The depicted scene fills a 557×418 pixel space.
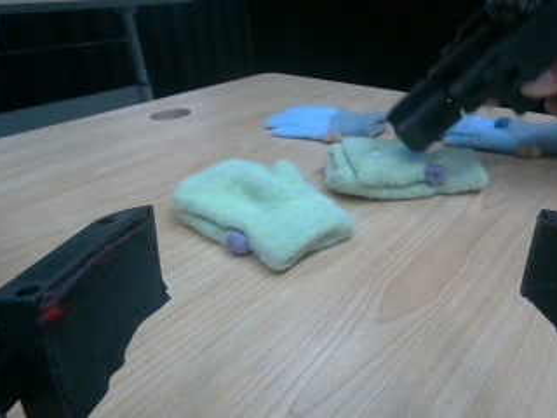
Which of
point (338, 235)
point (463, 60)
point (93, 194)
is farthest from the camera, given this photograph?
point (93, 194)

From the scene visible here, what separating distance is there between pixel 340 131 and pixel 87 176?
0.753 ft

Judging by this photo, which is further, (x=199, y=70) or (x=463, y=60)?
(x=199, y=70)

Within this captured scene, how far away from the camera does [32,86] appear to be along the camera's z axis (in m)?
1.556

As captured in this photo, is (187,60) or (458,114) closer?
(458,114)

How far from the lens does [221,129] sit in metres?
0.424

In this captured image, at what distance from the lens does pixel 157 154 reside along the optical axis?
37.1 centimetres

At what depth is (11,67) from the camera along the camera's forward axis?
1.497 metres

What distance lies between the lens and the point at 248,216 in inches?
8.85

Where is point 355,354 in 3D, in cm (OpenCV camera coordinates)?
(3.3, 6.1, 15.7)

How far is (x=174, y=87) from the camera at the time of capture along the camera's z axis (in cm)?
200.0

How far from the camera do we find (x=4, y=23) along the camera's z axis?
145.1 centimetres

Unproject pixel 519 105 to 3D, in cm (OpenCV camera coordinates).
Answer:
(15.6, -6.7, 23.3)

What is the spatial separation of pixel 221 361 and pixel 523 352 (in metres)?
0.126

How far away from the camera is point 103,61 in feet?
5.537

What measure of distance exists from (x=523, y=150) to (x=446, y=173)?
0.102m

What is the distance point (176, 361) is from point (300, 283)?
0.229 ft

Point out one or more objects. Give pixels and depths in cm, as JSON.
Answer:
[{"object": "blue glove", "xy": [321, 122], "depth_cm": 38.8}]
